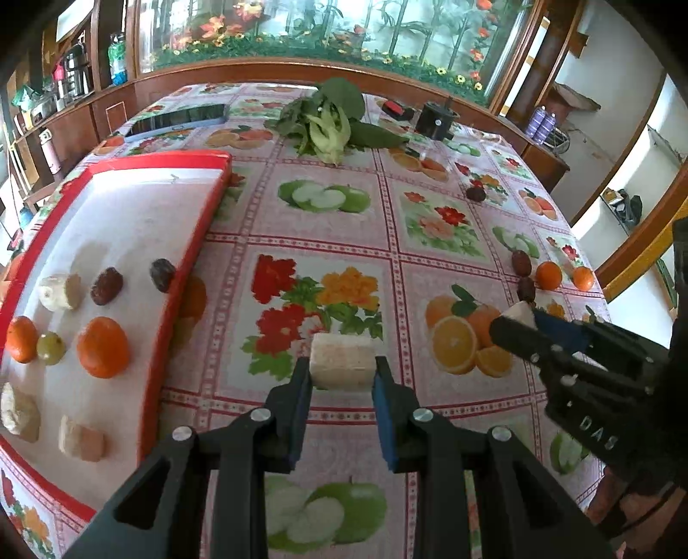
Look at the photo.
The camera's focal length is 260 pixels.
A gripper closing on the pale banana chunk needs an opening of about three centimetres.
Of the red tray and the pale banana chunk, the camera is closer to the pale banana chunk.
